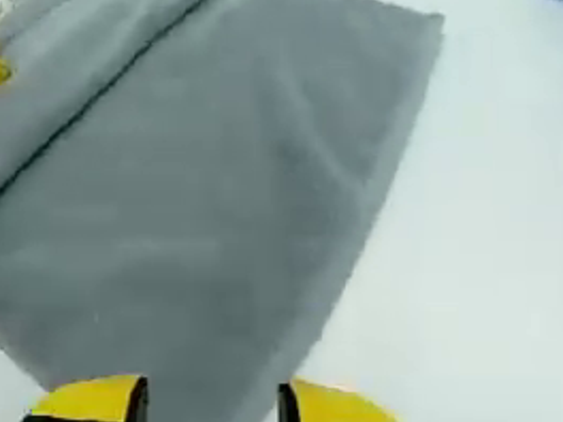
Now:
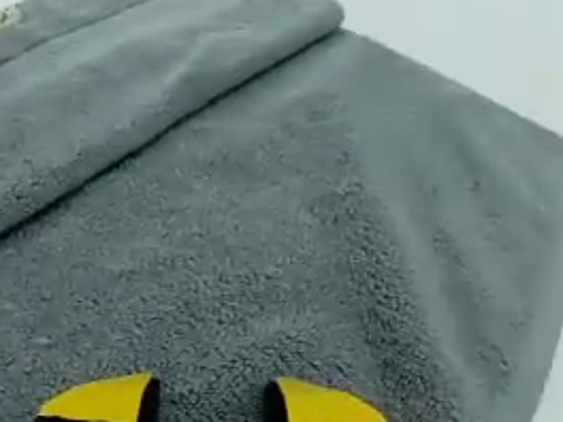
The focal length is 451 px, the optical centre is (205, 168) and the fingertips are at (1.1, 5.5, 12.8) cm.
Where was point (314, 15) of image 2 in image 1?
out of view
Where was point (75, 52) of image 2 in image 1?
[62, 19]
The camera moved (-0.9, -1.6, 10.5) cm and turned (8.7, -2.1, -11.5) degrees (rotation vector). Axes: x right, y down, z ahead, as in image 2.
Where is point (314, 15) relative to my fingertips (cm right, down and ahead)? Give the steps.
Same point in image 1: out of view, so can't triangulate
Estimated depth ≈ 26.4 cm
Right of the camera ≈ 6.8 cm
Down from the camera ≈ -9.5 cm
Offset = (right, down, depth) - fingertips = (6.8, -9.5, 26.4) - (1.1, 5.5, 12.8) = (5.7, -15.0, 13.6) cm
Would closing now pinch that exact spot? no
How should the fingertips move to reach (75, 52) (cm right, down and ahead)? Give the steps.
Same point in image 1: (62, 19)
Lens distortion: too large to triangulate
Estimated depth ≈ 23.9 cm
Right of the camera ≈ -7.3 cm
Down from the camera ≈ -6.5 cm
Offset = (right, down, depth) - fingertips = (-7.3, -6.5, 23.9) - (1.1, 5.5, 12.8) = (-8.4, -12.0, 11.1) cm
Would closing now pinch that exact spot? no
